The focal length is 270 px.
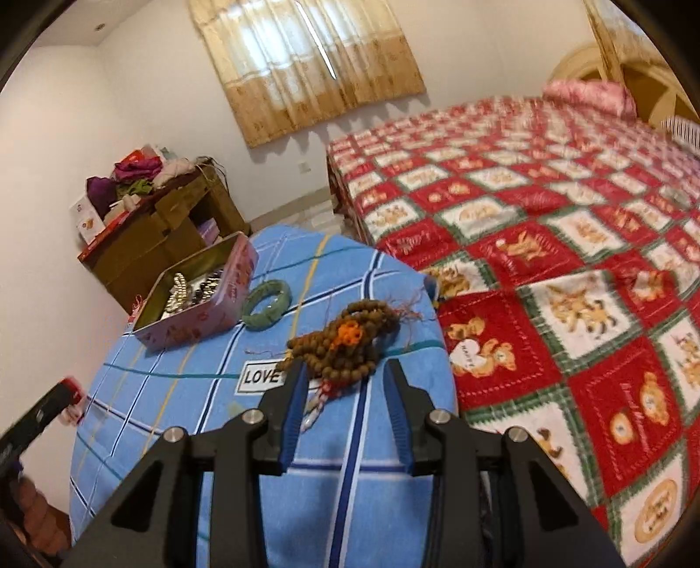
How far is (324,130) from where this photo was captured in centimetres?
183.2

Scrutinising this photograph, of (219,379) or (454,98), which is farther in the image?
(454,98)

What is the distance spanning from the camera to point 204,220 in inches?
67.09

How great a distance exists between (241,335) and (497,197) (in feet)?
1.177

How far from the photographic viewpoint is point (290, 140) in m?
1.844

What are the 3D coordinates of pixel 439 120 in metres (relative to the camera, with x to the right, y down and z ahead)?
(0.404, -0.736, 0.877)

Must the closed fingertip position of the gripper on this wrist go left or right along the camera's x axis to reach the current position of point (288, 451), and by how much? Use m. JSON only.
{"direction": "left", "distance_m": 0.018}

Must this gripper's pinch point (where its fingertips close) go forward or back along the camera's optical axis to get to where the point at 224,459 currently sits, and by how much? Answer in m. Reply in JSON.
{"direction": "back", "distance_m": 0.072}

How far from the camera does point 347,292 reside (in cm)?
23.8

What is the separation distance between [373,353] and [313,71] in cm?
214.3

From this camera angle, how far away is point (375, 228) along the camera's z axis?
1.234ft

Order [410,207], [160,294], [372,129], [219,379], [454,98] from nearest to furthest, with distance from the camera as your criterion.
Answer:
1. [219,379]
2. [410,207]
3. [160,294]
4. [372,129]
5. [454,98]

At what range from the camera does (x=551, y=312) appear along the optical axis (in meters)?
0.159

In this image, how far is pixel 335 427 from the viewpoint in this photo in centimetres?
16.0

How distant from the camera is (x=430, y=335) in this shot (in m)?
0.170

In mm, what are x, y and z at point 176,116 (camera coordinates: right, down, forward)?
(-1334, -1463, 1478)

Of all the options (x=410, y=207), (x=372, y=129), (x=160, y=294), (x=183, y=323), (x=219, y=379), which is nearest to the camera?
(x=219, y=379)

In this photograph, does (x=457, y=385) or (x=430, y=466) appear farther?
(x=457, y=385)

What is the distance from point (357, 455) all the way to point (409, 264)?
8.09 inches

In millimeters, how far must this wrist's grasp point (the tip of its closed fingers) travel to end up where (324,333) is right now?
59

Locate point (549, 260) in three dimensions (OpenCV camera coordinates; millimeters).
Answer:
(184, -34, 184)

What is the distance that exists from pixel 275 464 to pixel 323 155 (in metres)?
2.261

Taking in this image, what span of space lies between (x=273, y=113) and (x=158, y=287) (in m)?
1.856

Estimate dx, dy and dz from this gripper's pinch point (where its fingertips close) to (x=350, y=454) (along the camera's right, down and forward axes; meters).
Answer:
(0.004, 0.056, 0.010)

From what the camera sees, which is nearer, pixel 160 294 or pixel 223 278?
pixel 223 278

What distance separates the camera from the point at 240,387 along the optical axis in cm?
22.6

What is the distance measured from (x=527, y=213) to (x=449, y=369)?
0.716 feet
